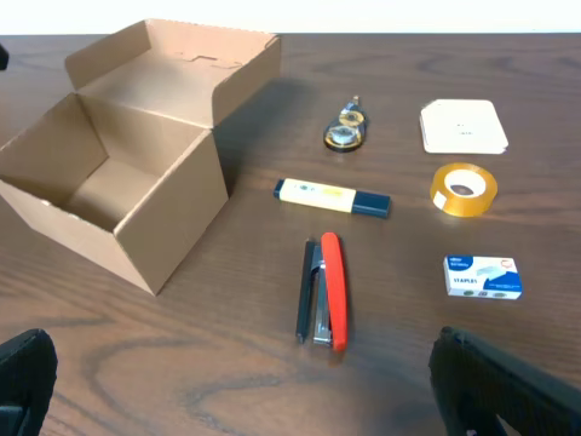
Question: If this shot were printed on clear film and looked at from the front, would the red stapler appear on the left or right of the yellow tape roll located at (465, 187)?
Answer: left

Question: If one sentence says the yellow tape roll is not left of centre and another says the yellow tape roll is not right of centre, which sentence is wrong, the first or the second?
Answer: the second

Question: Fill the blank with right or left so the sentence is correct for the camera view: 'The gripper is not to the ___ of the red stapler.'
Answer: right

